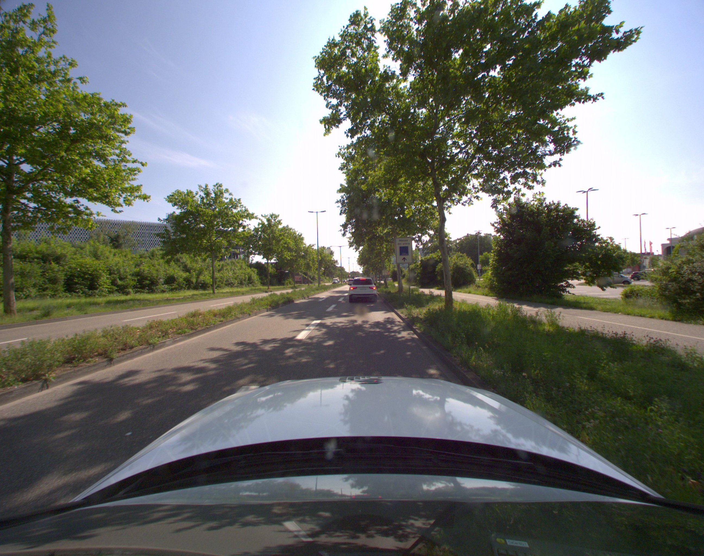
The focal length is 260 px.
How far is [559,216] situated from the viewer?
16214 mm

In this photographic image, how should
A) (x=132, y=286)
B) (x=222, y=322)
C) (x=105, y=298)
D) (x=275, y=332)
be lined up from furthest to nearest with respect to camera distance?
(x=132, y=286) > (x=105, y=298) > (x=222, y=322) > (x=275, y=332)

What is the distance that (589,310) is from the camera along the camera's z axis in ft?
34.3

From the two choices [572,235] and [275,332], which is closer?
[275,332]

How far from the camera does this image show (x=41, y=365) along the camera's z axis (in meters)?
3.92

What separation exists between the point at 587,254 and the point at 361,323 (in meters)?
14.0

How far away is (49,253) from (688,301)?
4198 cm

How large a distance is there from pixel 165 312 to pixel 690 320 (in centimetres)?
2073

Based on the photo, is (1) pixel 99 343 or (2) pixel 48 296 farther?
(2) pixel 48 296

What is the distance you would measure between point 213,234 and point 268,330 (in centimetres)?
2377

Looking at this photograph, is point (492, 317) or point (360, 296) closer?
point (492, 317)

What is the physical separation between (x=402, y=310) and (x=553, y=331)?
4957mm

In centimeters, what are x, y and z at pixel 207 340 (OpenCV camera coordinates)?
(-387, 163, 683)

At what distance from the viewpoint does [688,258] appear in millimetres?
8178

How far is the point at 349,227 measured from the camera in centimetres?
2412

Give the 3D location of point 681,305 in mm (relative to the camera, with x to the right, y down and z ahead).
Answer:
(10063, 899, 8157)

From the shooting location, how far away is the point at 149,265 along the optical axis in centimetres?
3228

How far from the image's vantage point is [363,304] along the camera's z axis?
15913mm

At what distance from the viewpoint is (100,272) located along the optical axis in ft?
83.6

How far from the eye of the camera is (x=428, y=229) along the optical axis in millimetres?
21749

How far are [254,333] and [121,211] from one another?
44.9 ft

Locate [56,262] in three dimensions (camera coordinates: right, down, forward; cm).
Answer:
(-2790, -128, 2442)

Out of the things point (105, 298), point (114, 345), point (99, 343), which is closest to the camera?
point (99, 343)
